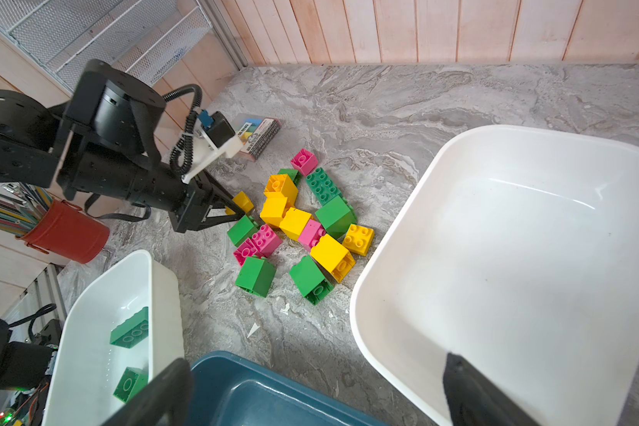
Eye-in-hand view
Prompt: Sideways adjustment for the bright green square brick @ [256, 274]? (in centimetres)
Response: Left: 7.0 centimetres.

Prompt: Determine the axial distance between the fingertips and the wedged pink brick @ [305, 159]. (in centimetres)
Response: 35.3 centimetres.

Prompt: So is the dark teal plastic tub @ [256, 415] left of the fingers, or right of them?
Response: Left.

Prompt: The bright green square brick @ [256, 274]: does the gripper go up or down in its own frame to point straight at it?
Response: Down.

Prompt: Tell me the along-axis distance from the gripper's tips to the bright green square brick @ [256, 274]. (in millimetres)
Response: 205 millimetres.

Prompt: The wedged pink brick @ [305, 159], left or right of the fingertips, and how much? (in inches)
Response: Left: 0.4 inches.

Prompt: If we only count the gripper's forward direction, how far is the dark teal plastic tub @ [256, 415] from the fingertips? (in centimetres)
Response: 9.7 centimetres.

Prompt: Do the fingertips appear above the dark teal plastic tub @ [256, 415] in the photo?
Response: Yes.

